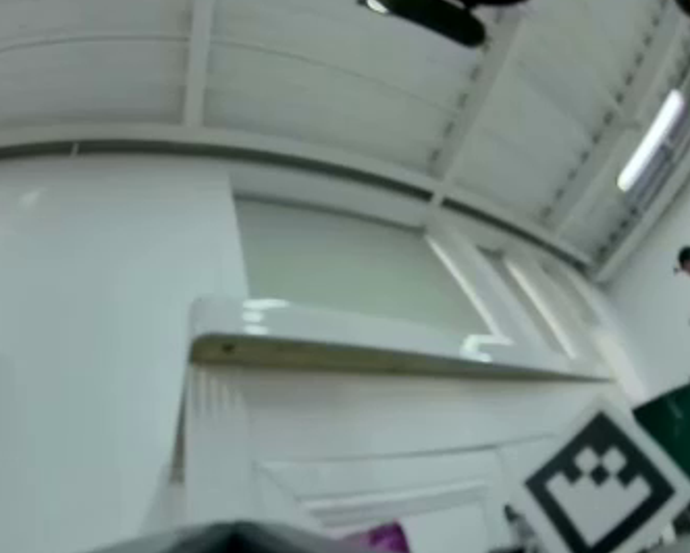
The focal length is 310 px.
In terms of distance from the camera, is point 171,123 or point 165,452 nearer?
point 165,452

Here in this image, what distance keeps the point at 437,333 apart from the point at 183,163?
1.91m

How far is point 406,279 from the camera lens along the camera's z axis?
1984 mm

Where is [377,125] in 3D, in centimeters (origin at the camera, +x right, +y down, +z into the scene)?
(26.8, -108.2, 237.3)

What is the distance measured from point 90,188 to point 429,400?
1711mm

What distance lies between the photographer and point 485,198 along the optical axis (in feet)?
9.61

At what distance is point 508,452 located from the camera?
0.34 meters

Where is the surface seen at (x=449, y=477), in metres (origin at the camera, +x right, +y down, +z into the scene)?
(0.115, 0.183, 0.275)

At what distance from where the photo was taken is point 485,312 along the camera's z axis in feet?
6.82

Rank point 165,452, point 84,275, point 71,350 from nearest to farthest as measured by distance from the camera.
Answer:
point 165,452 → point 71,350 → point 84,275

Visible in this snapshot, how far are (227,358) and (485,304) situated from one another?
6.928 feet

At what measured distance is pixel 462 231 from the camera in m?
2.87

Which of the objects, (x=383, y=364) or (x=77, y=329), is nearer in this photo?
(x=383, y=364)

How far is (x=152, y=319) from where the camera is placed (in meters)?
0.81

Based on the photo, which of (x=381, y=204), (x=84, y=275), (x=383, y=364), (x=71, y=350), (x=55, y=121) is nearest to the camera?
(x=383, y=364)

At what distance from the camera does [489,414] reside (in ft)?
1.22

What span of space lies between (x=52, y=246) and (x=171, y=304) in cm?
57.5

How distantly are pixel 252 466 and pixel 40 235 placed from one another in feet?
4.41

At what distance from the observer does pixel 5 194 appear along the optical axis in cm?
100.1

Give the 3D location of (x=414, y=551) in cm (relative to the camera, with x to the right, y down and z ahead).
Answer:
(7.6, 21.4, 20.4)

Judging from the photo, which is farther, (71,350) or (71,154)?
(71,154)

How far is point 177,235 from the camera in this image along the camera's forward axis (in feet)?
3.88

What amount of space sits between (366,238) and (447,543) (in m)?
2.04
